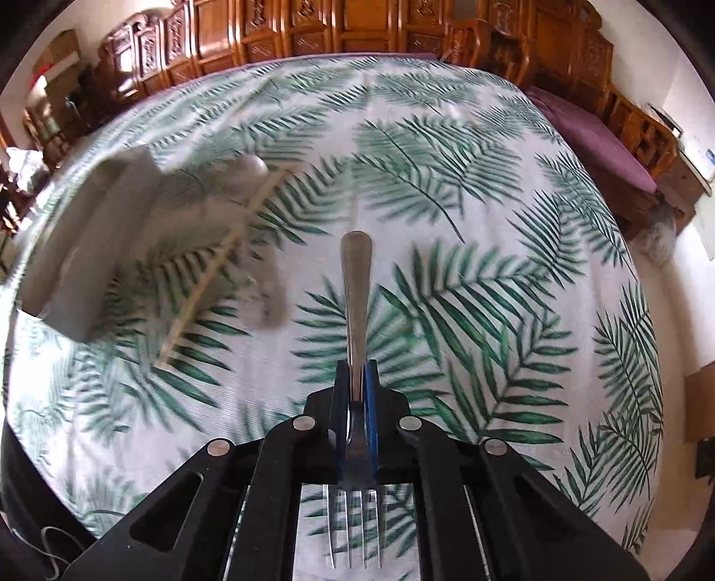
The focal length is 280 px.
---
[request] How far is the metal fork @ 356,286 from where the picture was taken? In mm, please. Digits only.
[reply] 156
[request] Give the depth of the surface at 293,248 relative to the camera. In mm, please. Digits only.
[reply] 180
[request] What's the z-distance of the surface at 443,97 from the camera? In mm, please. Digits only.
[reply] 300
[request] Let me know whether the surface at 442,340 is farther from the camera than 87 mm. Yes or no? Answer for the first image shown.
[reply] yes
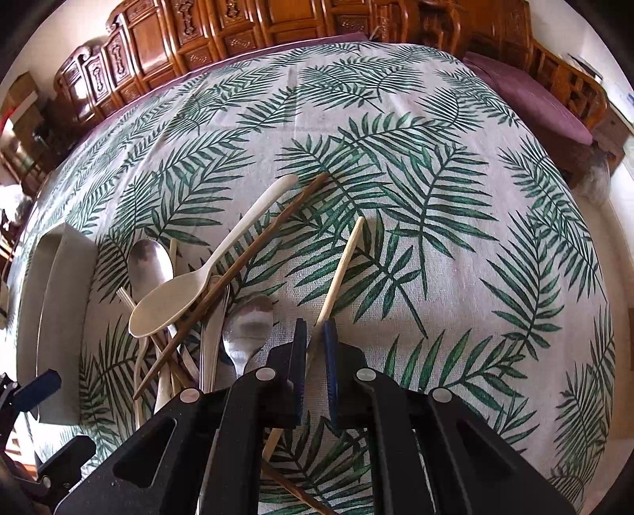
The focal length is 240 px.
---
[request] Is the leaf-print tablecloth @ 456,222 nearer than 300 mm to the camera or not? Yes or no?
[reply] yes
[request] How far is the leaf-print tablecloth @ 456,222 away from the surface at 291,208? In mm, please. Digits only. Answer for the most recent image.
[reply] 114
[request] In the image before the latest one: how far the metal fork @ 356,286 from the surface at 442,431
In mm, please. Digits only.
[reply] 98
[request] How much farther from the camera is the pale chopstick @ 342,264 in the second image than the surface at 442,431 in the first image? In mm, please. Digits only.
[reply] 66
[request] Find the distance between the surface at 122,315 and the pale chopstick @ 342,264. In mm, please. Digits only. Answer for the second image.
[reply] 179
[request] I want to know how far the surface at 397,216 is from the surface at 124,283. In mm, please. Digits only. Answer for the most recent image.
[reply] 225
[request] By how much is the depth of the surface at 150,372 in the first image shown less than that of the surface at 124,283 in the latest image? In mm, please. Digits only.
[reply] 22
